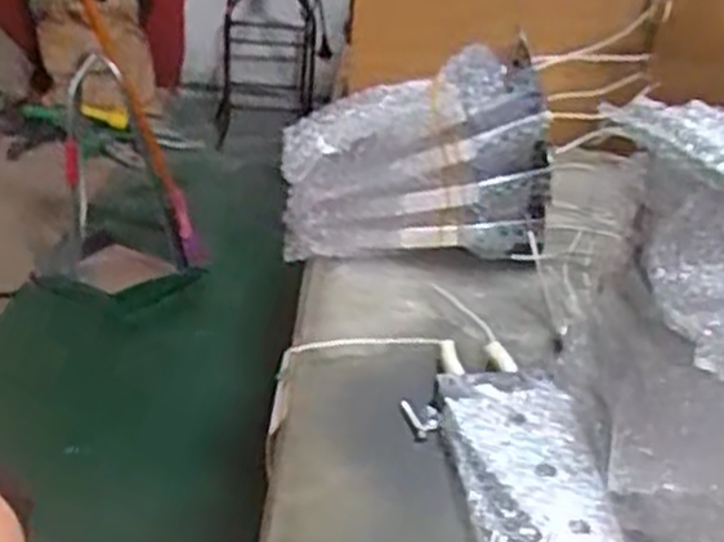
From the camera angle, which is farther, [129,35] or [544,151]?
[129,35]

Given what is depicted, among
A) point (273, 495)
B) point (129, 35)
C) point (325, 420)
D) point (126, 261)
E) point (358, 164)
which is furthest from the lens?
point (129, 35)

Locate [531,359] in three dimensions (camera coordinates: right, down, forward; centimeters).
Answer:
(9.0, 4.7, 49.2)

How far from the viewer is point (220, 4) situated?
9.348ft

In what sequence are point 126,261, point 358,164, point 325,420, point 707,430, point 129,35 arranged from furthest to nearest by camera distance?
point 129,35 → point 126,261 → point 358,164 → point 325,420 → point 707,430

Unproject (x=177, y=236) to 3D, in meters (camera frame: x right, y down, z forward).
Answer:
(-0.422, -0.079, 2.156)

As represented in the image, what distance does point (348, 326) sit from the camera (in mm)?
503

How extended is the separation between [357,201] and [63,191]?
2.00 meters

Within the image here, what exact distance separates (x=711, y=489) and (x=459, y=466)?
0.10m

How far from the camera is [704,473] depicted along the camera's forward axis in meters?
0.33

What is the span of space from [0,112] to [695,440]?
8.882 ft

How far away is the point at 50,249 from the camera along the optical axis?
218.0cm

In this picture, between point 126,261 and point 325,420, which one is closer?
point 325,420

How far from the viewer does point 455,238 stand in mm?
593

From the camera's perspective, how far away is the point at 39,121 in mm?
2702

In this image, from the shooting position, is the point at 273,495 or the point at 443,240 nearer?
the point at 273,495

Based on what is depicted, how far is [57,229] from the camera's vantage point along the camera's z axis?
2.21 m

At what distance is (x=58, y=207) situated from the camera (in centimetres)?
230.1

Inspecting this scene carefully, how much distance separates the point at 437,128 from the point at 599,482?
0.26m

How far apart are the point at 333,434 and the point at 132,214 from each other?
2047 millimetres

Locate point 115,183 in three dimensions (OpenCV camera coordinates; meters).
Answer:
(-0.641, -0.227, 2.467)

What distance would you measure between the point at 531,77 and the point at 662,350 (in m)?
0.21

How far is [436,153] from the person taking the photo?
567 millimetres
